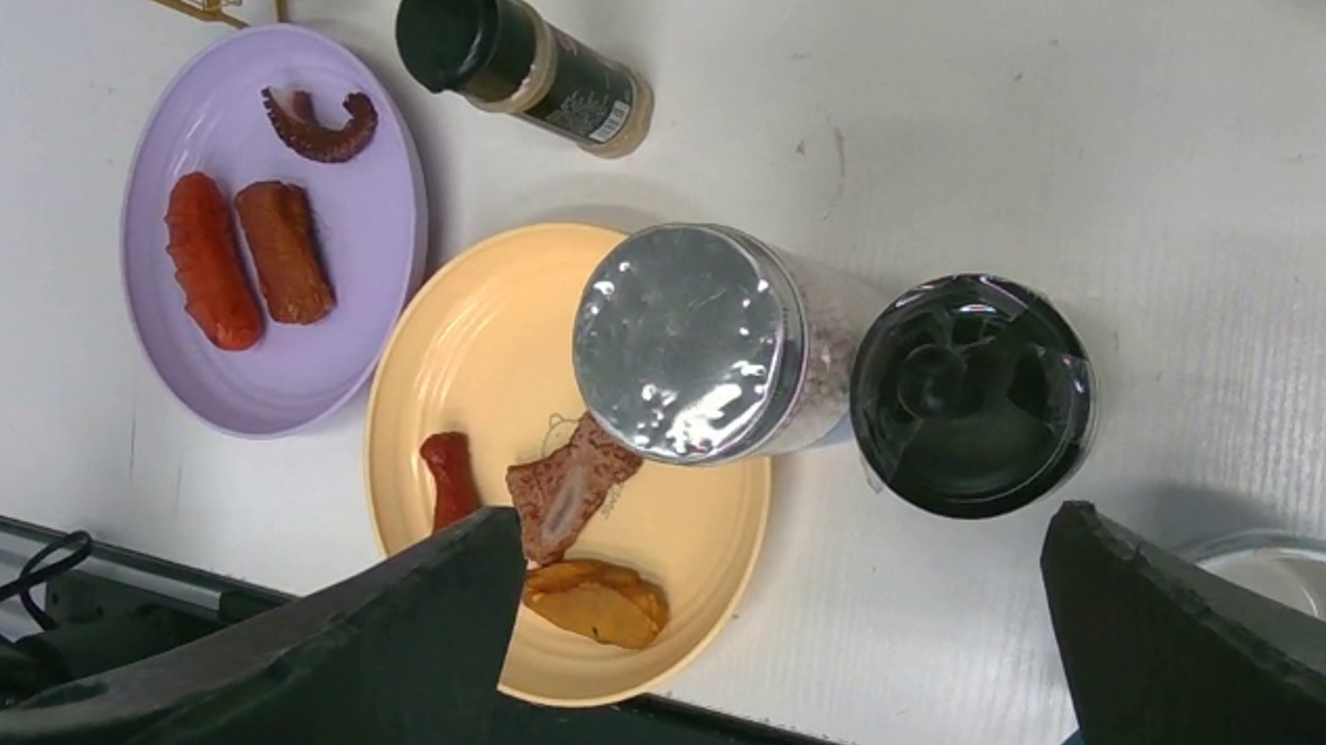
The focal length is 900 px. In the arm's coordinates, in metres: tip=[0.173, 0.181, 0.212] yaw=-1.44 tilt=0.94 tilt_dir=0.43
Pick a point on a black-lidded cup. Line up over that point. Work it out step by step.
Black-lidded cup: pixel (969, 374)
Spot straight below the gripper: (913, 486)
Offset right in the image ~ 0.015 m
Offset up in the image ~ 0.027 m
Image right, in the arm's axes = (cos(yaw), sin(yaw)) = (cos(-1.44), sin(-1.44)) = (0.130, -0.991)
Image up, in the arm's axes = (-sin(yaw), cos(yaw)) = (0.991, 0.130)
Move = offset right * image right + offset up * image up = 0.015 * (0.130, -0.991) + 0.027 * (0.991, 0.130) = (0.029, -0.011) m
New position = tip + move = (0.173, 0.181) + (0.029, -0.011) = (0.202, 0.170) m
Length of the move = sqrt(0.029**2 + (-0.011)**2) = 0.031 m
Lined up before moving (within 0.02 m)? 0.031 >= 0.02, so no
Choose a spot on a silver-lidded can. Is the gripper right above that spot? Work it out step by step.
Silver-lidded can: pixel (719, 324)
Spot straight below the gripper: (913, 486)
Offset right in the image ~ -0.035 m
Offset up in the image ~ 0.039 m
Image right, in the arm's axes = (cos(yaw), sin(yaw)) = (cos(-1.44), sin(-1.44)) = (0.130, -0.991)
Image up, in the arm's axes = (-sin(yaw), cos(yaw)) = (0.991, 0.130)
Move = offset right * image right + offset up * image up = -0.035 * (0.130, -0.991) + 0.039 * (0.991, 0.130) = (0.034, 0.040) m
New position = tip + move = (0.173, 0.181) + (0.034, 0.040) = (0.207, 0.221) m
Length of the move = sqrt(0.034**2 + 0.040**2) = 0.052 m
Lined up (within 0.02 m)? 0.052 >= 0.02, so no
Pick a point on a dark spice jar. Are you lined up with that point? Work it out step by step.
Dark spice jar: pixel (485, 51)
Spot straight below the gripper: (913, 486)
Offset right in the image ~ -0.143 m
Offset up in the image ~ 0.136 m
Image right, in the arm's axes = (cos(yaw), sin(yaw)) = (cos(-1.44), sin(-1.44)) = (0.130, -0.991)
Image up, in the arm's axes = (-sin(yaw), cos(yaw)) = (0.991, 0.130)
Move = offset right * image right + offset up * image up = -0.143 * (0.130, -0.991) + 0.136 * (0.991, 0.130) = (0.116, 0.159) m
New position = tip + move = (0.173, 0.181) + (0.116, 0.159) = (0.289, 0.340) m
Length of the move = sqrt(0.116**2 + 0.159**2) = 0.197 m
Lined up (within 0.02 m)? 0.197 >= 0.02, so no
